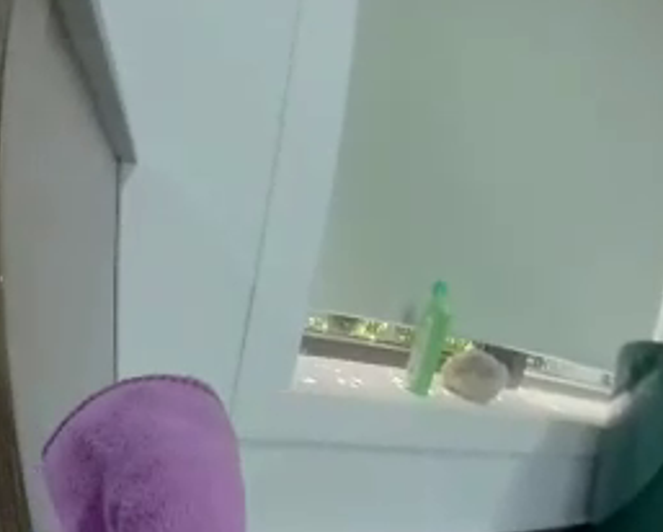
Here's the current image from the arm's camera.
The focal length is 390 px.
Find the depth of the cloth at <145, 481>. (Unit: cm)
Around 8.0 cm
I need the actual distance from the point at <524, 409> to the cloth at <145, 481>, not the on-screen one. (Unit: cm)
Around 107.2 cm
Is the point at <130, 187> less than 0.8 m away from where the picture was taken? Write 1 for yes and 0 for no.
1
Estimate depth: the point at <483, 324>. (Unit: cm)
Around 100.1 cm
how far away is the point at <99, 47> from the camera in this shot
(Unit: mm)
Around 225 mm
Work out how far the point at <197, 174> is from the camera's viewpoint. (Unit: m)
Around 0.576 m
